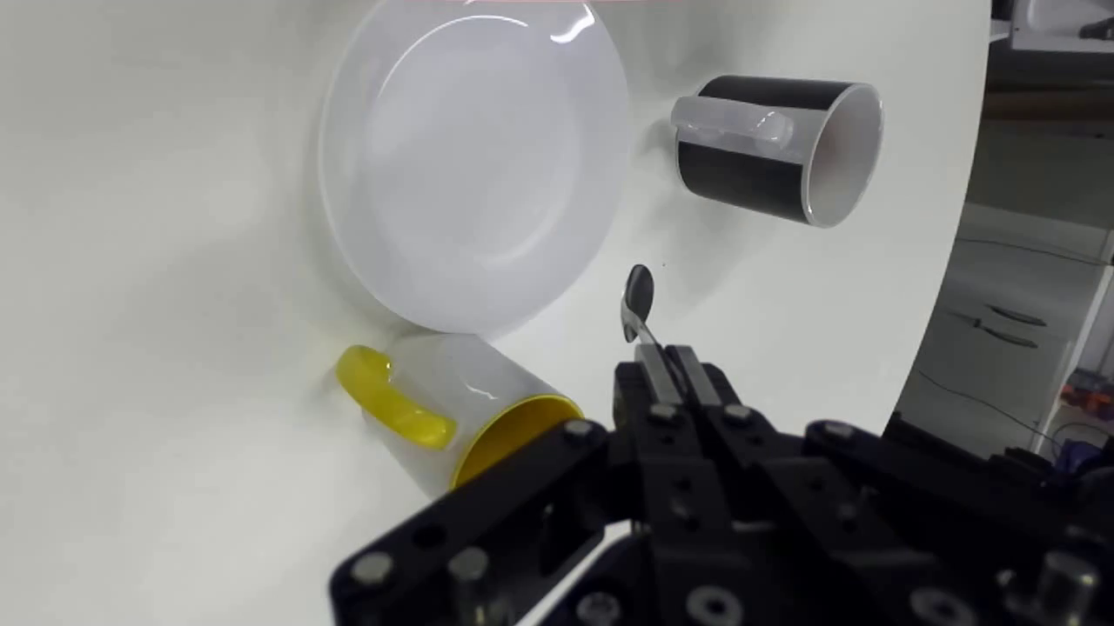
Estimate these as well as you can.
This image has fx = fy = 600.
Prompt: To drag the black-and-white mug toward the centre of the photo, which way should it be pulled, right or left?
Response: left

Prompt: Which direction, left or right, would a camera pan that heads away from the black-and-white mug?
Response: left

